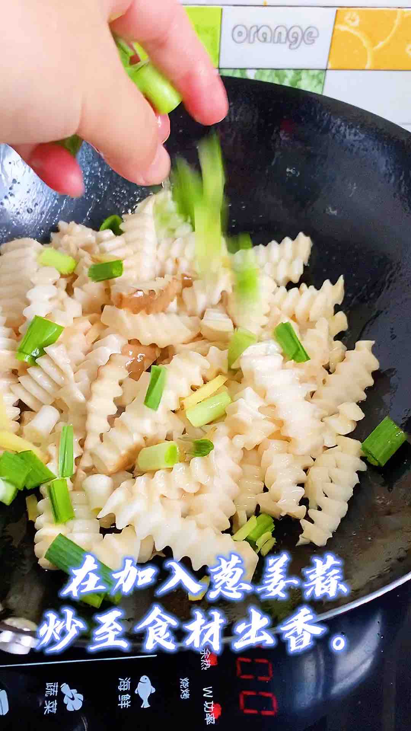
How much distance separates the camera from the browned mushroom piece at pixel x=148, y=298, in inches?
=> I'd estimate 18.0 in.
